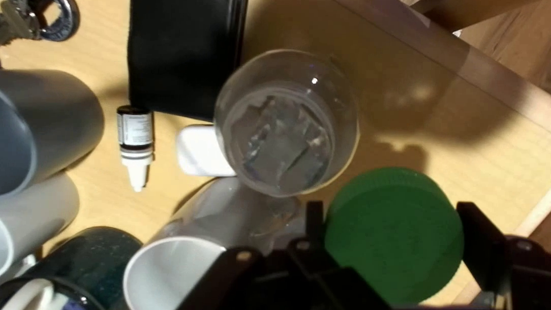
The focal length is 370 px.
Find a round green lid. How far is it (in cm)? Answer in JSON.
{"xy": [395, 235], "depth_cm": 15.4}
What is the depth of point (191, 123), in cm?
32.6
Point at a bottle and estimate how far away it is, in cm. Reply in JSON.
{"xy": [132, 117], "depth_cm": 30.4}
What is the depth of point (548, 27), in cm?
100.3
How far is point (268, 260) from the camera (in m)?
0.123
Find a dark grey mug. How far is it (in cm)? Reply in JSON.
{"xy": [47, 112], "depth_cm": 26.4}
